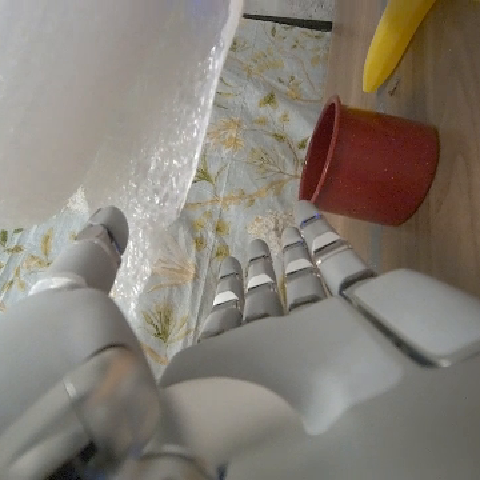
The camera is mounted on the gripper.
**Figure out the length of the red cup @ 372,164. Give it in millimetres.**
105 millimetres

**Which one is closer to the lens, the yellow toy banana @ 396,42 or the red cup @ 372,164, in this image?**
The red cup

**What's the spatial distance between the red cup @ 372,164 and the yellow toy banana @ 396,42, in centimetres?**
17.1 centimetres

